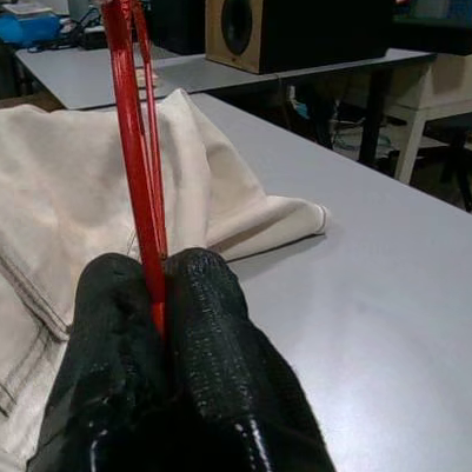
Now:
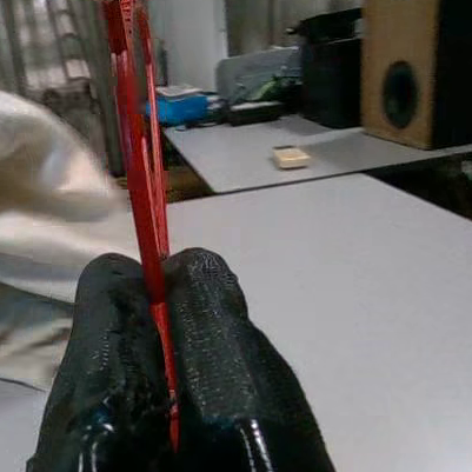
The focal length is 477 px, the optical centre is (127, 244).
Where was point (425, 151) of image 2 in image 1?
[256, 75]
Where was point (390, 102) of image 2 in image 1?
[228, 29]
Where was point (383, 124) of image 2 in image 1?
[222, 50]
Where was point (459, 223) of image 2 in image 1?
[280, 133]
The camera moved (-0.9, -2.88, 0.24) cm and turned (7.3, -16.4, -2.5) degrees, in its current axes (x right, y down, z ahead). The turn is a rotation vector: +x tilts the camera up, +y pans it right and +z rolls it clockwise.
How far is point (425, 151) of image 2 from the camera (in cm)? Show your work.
In image 1: (256, 75)
Lens distortion: small
Corrected for the turn = (256, 75) rotated by (-7.3, 16.4, 2.5) degrees = (418, 133)
Shift in y = 133 - 151 = -18 px
Pixels from centre = 133 - 244 = -111 px
Depth = (focal length * move down - pixels from centre * move ahead) / shift = (477 * (-2.88) - (-111) * 0.24) / (-18) = (-1373.76 - (-26.64)) / (-18) = -1347.12 / (-18) = 74.8 cm
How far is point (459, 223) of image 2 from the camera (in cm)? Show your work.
In image 1: (280, 133)
Lens distortion: small
Corrected for the turn = (280, 133) rotated by (-7.3, 16.4, 2.5) degrees = (450, 195)
Shift in y = 195 - 223 = -28 px
Pixels from centre = 195 - 244 = -49 px
Depth = (focal length * move down - pixels from centre * move ahead) / shift = (477 * (-2.88) - (-49) * 0.24) / (-28) = (-1373.76 - (-11.76)) / (-28) = -1362 / (-28) = 48.6 cm
